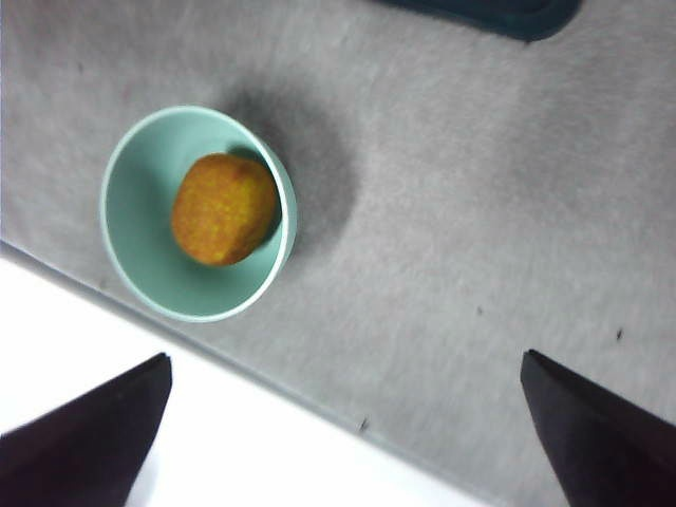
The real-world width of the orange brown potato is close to 5.7cm.
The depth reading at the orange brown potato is 27.4cm.
